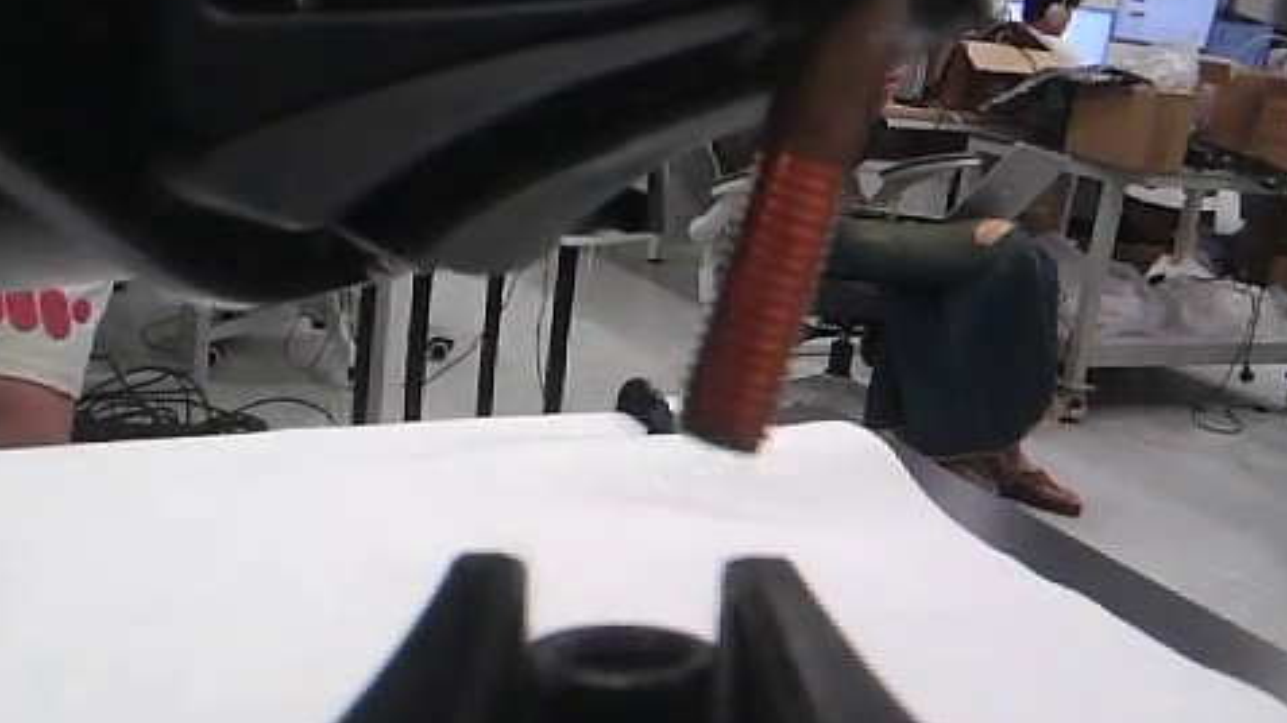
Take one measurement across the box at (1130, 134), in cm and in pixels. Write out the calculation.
True size ≈ 21.4 cm
Edges: (1125, 169), (1138, 86)
Size in pixels = √((1138 - 1125)² + (169 - 86)²) = 84 px
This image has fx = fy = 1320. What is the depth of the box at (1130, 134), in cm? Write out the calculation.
Distance = focal length × true size / size in pixels = 1320 × 21.4 / 84 = 336.3 cm
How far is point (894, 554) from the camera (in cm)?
64.3
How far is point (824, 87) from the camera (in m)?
0.122
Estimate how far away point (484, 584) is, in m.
0.107
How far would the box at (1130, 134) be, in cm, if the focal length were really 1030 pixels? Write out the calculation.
Distance = focal length × true size / size in pixels = 1030 × 21.4 / 84 = 262.4 cm
